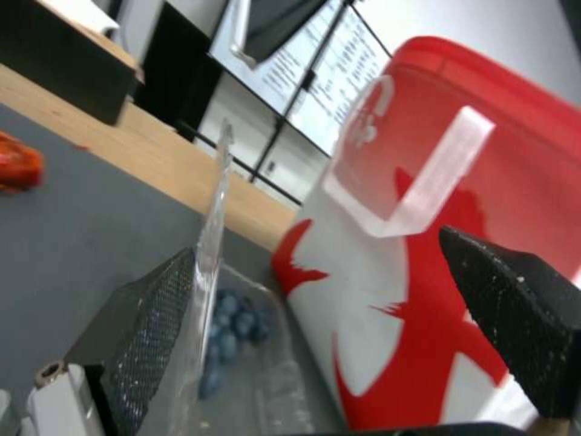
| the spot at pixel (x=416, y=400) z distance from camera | 25.3 cm. |
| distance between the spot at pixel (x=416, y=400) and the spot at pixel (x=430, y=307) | 6.1 cm. |
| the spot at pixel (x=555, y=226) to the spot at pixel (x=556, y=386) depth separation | 13.5 cm. |
